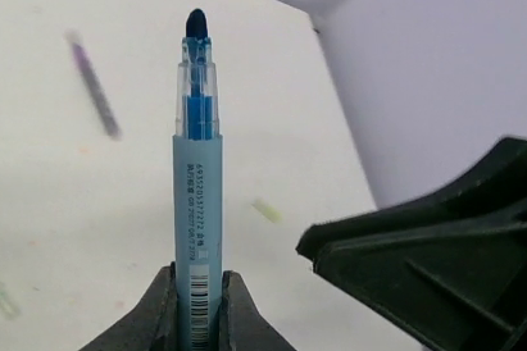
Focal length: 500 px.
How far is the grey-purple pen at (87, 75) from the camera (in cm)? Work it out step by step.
Physical span ≈ 12.3 cm
Edge pixels: (69, 32), (116, 139)
Span in the image = sqrt((116 - 69)^2 + (139 - 32)^2) = 117 px
Distance from the camera = focal length * physical span / span in the image = 500 * 12.3 / 117 = 52.6 cm
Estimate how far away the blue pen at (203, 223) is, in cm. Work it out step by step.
Physical span ≈ 1.1 cm
Edge pixels: (175, 223), (222, 223)
Span in the image = 222 - 175 = 47 px
Distance from the camera = focal length * physical span / span in the image = 500 * 1.1 / 47 = 11.7 cm
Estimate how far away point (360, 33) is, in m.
0.88
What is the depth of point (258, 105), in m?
0.69
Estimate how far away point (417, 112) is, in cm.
81.8
